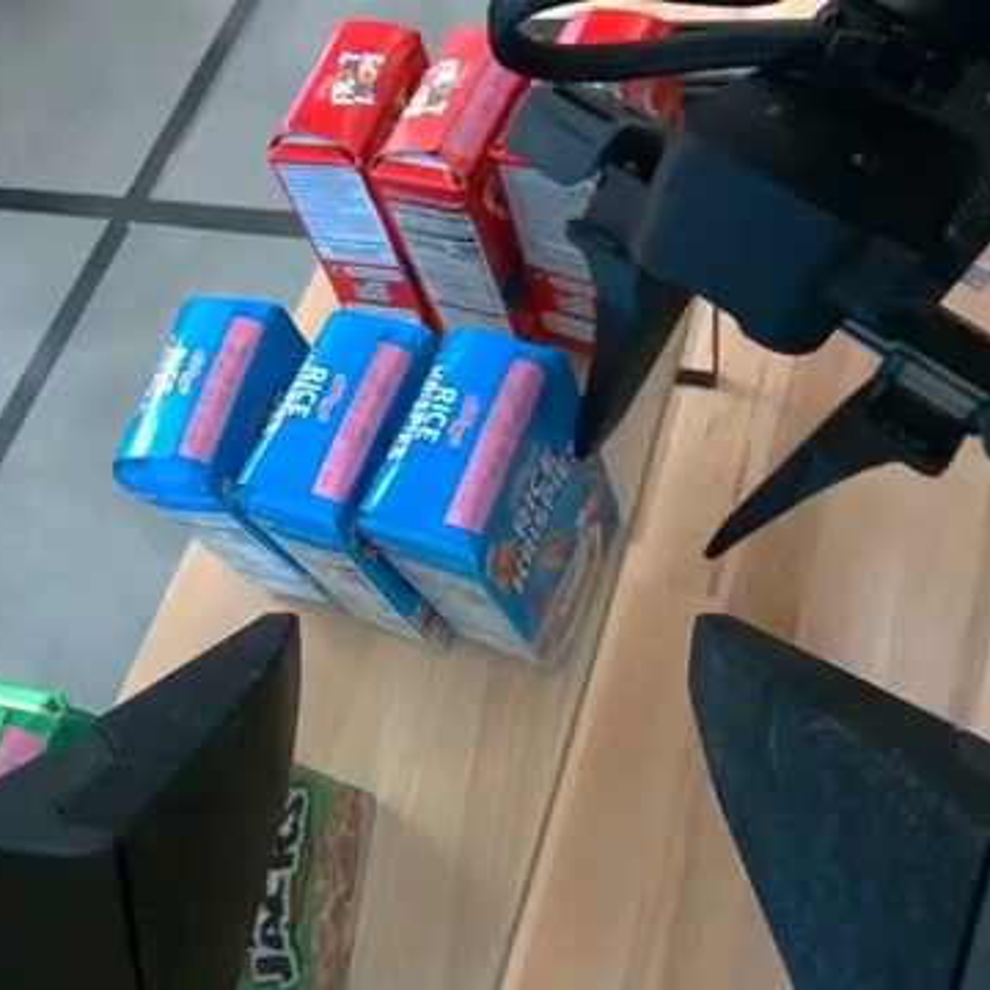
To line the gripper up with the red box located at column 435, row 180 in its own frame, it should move 0.8 centimeters to the left and 5.5 centimeters up.
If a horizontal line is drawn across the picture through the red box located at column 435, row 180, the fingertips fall below it.
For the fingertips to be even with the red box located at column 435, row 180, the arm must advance 23.7 centimeters.
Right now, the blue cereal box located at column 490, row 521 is 14.2 centimeters from the gripper tips.
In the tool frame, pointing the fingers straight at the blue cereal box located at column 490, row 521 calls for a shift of 0.7 centimeters to the right and 3.5 centimeters down.
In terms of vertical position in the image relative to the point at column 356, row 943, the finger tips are further up.
